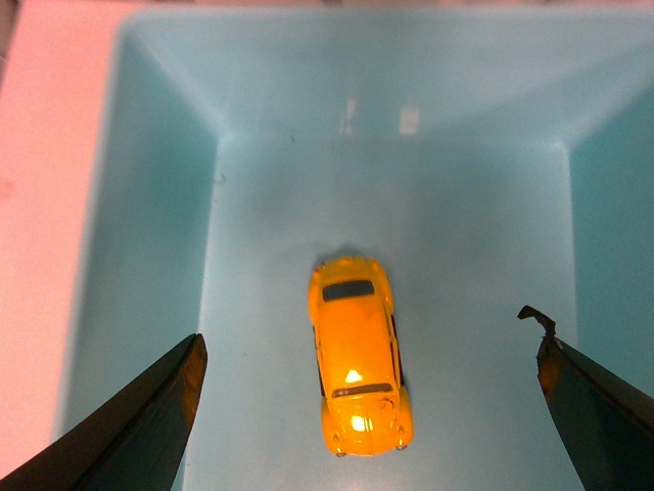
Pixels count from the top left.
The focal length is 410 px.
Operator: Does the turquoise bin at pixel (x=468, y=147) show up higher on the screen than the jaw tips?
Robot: Yes.
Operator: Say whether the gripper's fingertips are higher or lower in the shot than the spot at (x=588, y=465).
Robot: Higher.
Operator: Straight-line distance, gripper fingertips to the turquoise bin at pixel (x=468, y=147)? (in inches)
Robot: 7.2in.
